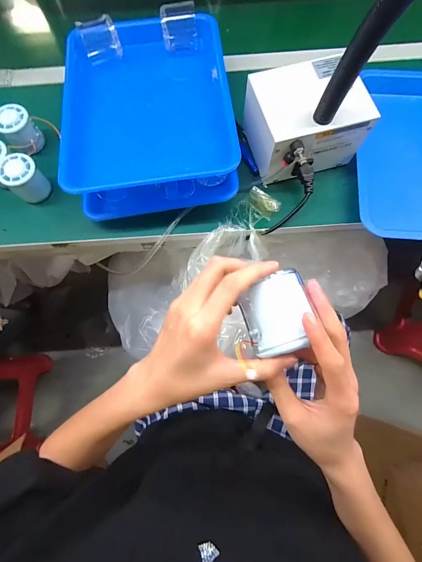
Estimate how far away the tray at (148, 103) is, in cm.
44.3
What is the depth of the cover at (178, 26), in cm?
46.4
